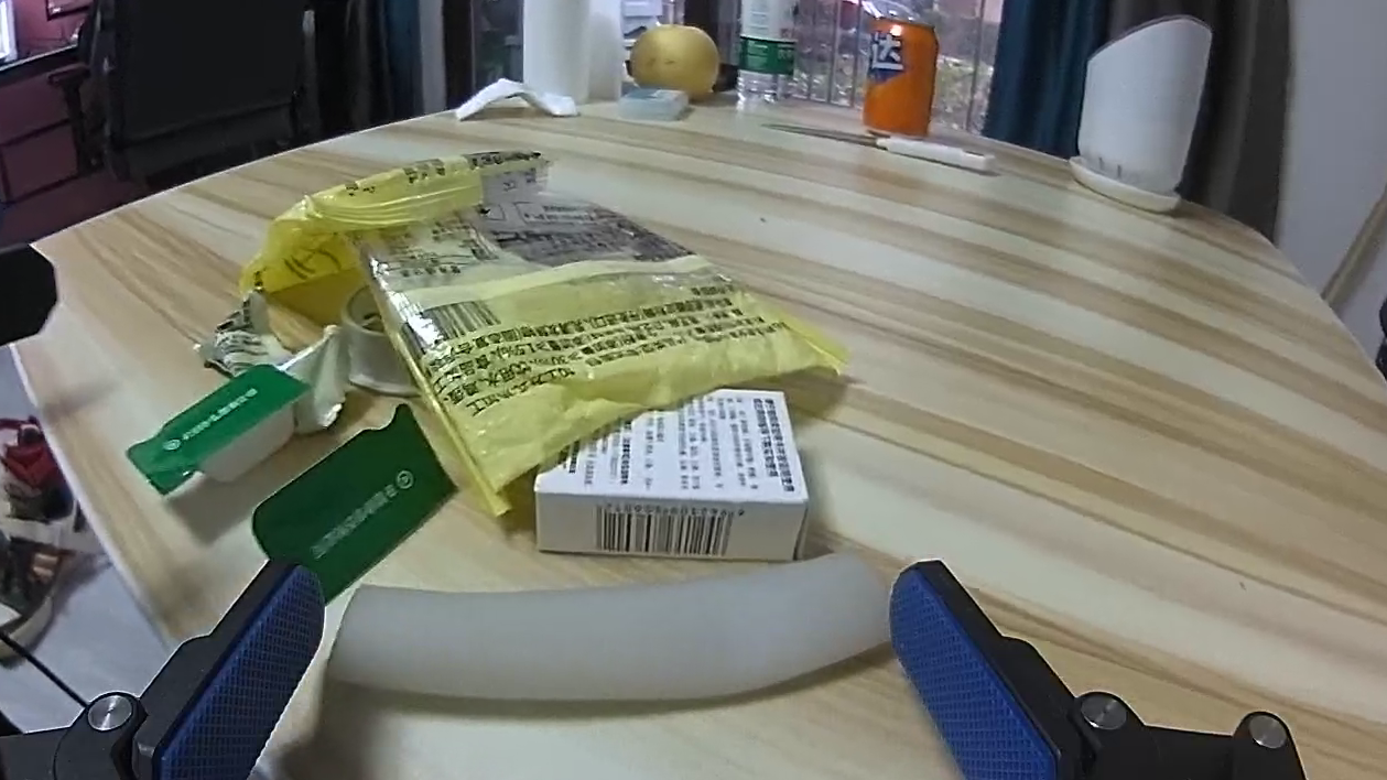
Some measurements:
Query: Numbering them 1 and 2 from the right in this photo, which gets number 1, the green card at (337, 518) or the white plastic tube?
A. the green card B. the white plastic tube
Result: B
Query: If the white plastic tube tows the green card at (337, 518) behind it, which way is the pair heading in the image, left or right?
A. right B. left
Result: A
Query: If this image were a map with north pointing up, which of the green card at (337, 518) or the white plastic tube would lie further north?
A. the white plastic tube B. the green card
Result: B
